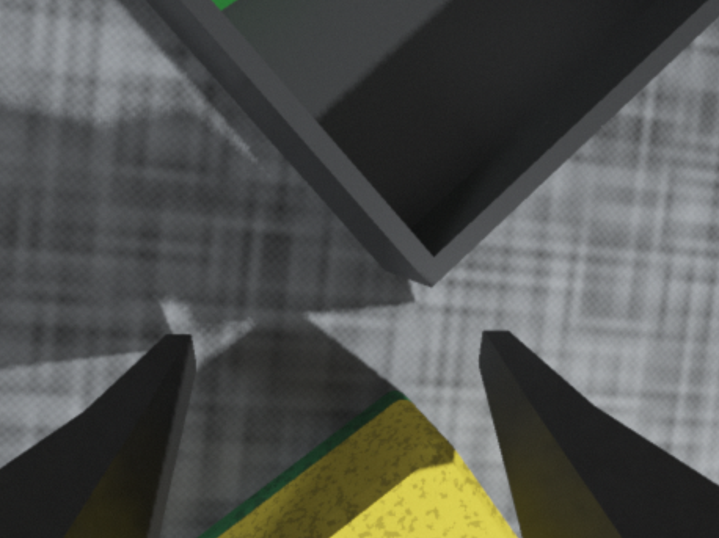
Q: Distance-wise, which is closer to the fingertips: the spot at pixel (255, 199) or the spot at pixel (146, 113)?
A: spot at pixel (255, 199)
